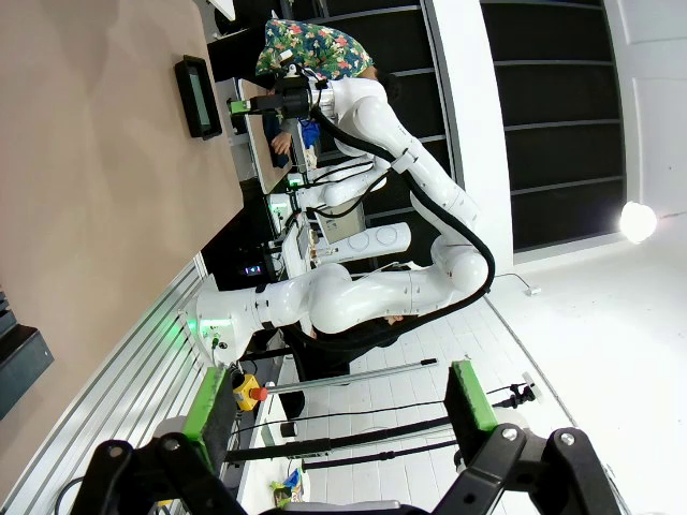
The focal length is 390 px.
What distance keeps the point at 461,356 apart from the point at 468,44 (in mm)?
3597

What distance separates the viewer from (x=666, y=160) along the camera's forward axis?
3.80 meters

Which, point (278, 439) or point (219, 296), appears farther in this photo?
point (278, 439)

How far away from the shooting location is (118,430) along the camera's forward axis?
522 millimetres

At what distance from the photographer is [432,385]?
340.0 cm

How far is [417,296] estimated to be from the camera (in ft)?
2.83

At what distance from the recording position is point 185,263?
0.62 metres

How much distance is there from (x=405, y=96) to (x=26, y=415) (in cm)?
489.0

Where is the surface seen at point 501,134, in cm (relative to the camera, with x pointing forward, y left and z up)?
(437.0, -198.5, 160.6)

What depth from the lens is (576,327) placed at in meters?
3.49

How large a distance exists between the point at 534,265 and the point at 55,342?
542.7 cm

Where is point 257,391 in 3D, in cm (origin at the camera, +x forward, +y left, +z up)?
(101.1, 23.3, -35.0)

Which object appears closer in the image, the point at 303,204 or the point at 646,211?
the point at 303,204

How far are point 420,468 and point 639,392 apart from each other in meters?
1.99

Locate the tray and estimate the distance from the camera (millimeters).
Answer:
(198,97), 761 millimeters

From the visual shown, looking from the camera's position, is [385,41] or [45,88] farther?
[385,41]

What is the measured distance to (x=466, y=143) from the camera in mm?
4388

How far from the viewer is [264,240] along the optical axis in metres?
1.98
